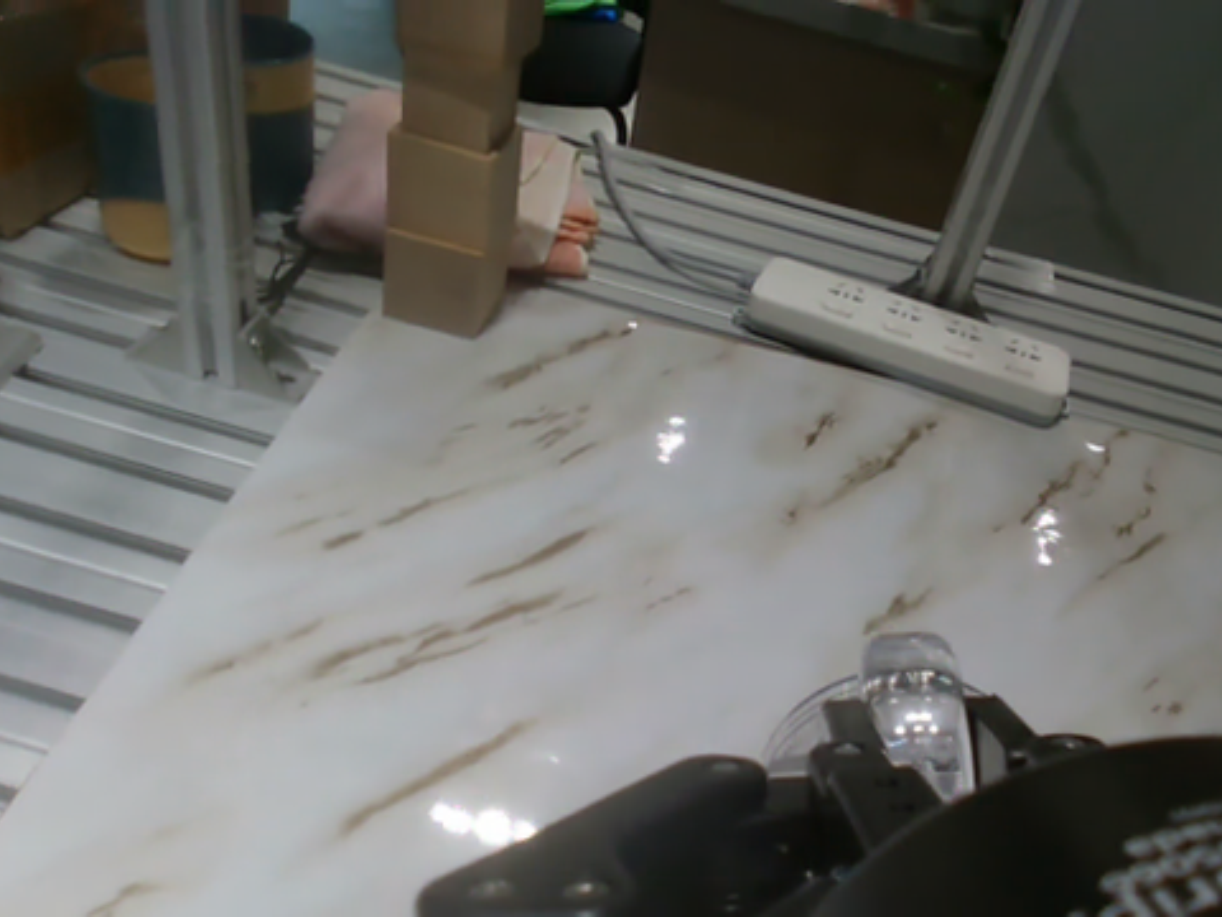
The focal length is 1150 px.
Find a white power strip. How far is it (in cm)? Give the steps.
Pixel: (818, 309)
Edges: (753, 289), (1066, 391)
Size in pixels = sqrt((1066 - 753)^2 + (391 - 289)^2) = 329 px
Real size: about 21.8 cm
Distance = focal length * real size / size in pixels = 1150 * 21.8 / 329 = 76.2 cm
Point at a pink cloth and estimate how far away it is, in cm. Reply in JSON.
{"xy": [342, 212], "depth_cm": 73.4}
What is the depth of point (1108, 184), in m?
2.004
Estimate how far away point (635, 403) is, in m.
0.690
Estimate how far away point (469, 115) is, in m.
0.630
